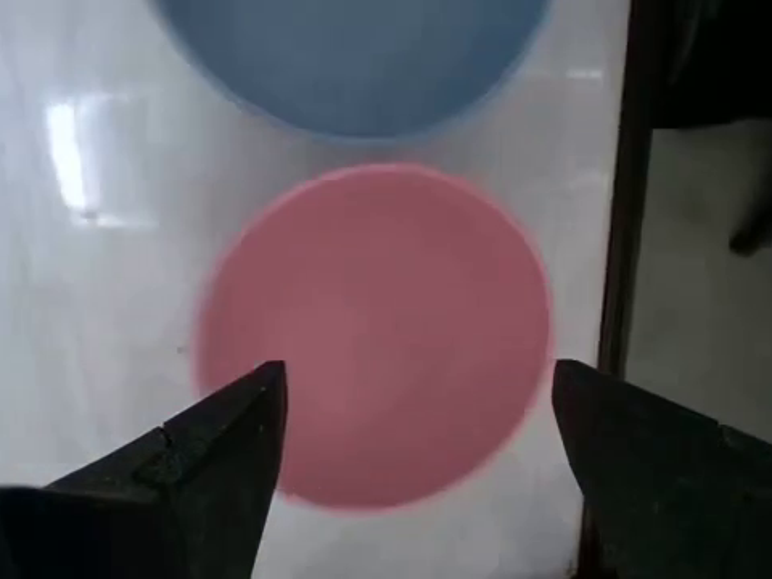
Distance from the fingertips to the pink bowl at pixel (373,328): 6.4 inches.
